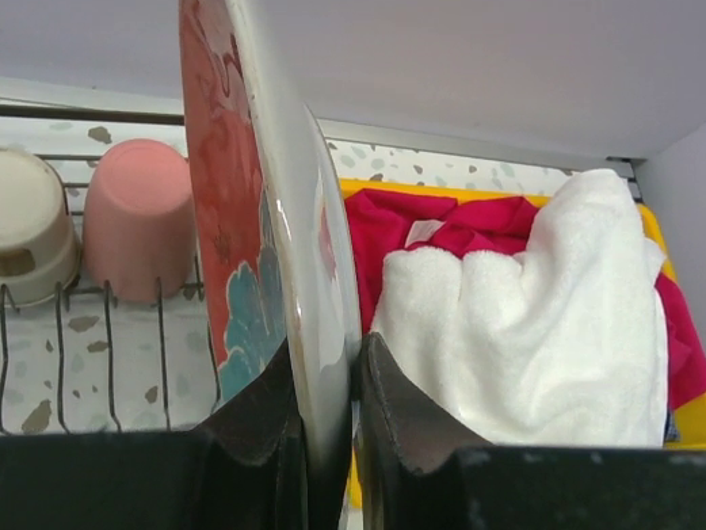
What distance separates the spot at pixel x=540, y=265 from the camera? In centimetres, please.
I'd say 40.5 centimetres.
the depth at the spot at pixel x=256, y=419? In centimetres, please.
8.4 centimetres from the camera.
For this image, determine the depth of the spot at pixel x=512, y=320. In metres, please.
Depth: 0.368 metres.
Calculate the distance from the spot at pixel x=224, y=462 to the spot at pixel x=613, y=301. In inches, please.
Somewhere around 16.9 inches.
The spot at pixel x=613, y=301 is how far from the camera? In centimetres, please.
That's 41.3 centimetres.
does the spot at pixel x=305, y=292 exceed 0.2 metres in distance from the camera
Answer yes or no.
No
